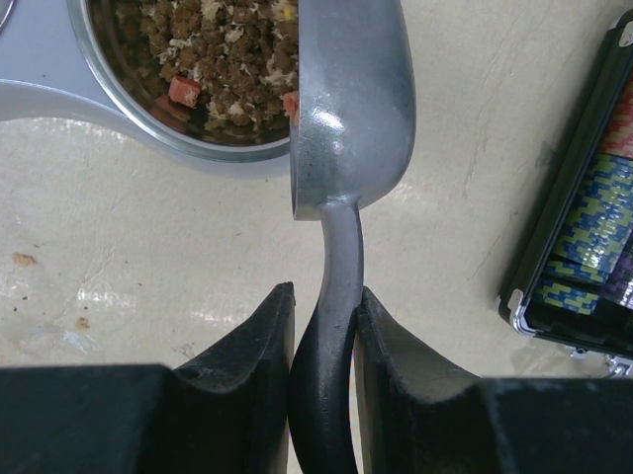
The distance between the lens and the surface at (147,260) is 10.4 inches.
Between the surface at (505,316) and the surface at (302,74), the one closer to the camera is the surface at (302,74).
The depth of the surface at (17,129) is 9.3 inches.
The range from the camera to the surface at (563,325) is 10.8 inches.
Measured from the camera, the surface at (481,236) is 11.5 inches away.
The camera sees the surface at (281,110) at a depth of 8.8 inches.
